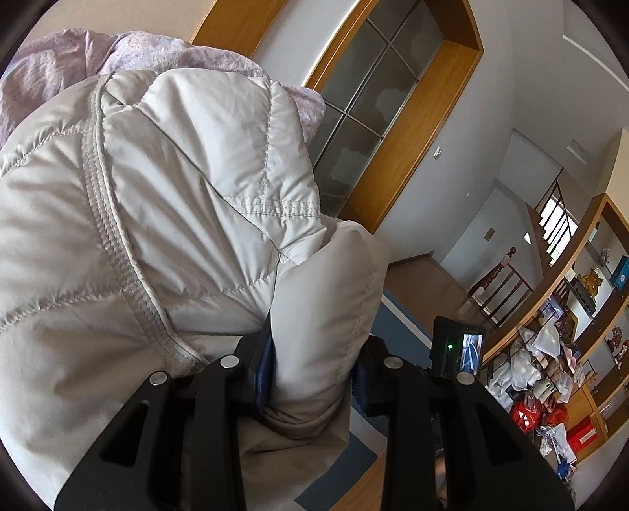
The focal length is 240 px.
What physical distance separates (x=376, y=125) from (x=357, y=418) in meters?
1.503

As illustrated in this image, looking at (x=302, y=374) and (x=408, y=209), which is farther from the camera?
(x=408, y=209)

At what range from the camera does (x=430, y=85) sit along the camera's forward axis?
113.4 cm

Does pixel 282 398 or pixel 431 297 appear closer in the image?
pixel 282 398

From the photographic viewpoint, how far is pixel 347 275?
0.084 metres

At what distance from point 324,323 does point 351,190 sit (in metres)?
1.639

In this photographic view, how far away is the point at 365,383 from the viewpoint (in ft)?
0.228

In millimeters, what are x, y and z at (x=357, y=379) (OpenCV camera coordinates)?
(15, 44, 77)

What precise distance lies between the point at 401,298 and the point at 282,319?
2.248 m

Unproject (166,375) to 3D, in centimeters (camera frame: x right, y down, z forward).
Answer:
(-4.8, 3.9, 6.1)

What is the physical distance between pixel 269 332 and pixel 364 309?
0.123 feet

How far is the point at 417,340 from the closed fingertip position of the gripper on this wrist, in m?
0.355

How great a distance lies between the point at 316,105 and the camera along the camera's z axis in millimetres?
598

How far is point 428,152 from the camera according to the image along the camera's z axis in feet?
4.356

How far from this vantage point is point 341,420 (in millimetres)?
84

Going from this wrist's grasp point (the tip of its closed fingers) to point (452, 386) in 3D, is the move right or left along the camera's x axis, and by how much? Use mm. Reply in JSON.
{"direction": "right", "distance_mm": 44}

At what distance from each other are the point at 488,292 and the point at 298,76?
3974mm

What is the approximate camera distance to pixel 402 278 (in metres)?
2.504

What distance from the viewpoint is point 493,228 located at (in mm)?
3335

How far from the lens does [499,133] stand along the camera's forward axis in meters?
2.011

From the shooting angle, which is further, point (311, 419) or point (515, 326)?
point (515, 326)

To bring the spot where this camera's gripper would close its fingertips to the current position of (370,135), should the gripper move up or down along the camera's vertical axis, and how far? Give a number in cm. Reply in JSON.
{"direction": "up", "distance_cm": 78.4}

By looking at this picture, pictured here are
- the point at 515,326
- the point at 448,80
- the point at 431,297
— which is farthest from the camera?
the point at 431,297

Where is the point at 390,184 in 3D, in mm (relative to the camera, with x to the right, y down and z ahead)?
(483, -451, 1436)

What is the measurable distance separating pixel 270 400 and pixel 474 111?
2.134 metres

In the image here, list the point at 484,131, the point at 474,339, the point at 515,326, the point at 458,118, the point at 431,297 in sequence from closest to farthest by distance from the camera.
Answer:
the point at 474,339, the point at 458,118, the point at 515,326, the point at 484,131, the point at 431,297

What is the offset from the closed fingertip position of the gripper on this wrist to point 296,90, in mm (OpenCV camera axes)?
(-46, -474, 404)
